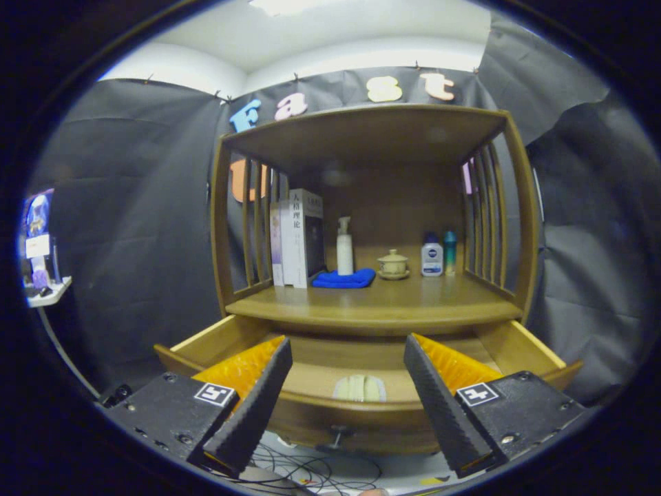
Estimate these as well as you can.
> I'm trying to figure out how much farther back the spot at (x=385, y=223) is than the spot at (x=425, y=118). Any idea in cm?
~32.7 cm
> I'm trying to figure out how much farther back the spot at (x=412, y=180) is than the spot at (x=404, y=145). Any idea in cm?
~15.6 cm
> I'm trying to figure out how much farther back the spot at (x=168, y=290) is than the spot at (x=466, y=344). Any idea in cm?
~58.1 cm
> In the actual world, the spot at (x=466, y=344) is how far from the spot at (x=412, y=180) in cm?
~52.5 cm
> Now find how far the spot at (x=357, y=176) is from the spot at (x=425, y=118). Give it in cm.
~34.7 cm
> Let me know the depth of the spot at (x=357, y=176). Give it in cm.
~64.1 cm
